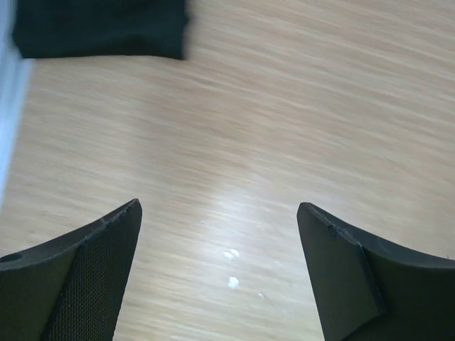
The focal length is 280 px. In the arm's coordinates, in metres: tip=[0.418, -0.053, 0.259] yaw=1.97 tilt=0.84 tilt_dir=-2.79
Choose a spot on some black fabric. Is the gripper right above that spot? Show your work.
Black fabric: at (52, 28)
Going straight down, the gripper lands at: (215, 178)
Error right in the picture: about -0.215 m
Error up in the picture: about 0.200 m
Picture right, in the arm's axes = (cos(yaw), sin(yaw)) = (cos(1.97), sin(1.97)) = (-0.389, 0.921)
Picture up, in the arm's axes = (-sin(yaw), cos(yaw)) = (-0.921, -0.389)
Move = error right * picture right + error up * picture up = -0.215 * (-0.389, 0.921) + 0.200 * (-0.921, -0.389) = (-0.101, -0.276) m
New position = tip + move = (0.418, -0.053) + (-0.101, -0.276) = (0.317, -0.329) m
Distance to move = sqrt((-0.101)^2 + (-0.276)^2) = 0.294 m
Lined up (within 0.02 m)? 0.294 >= 0.02, so no
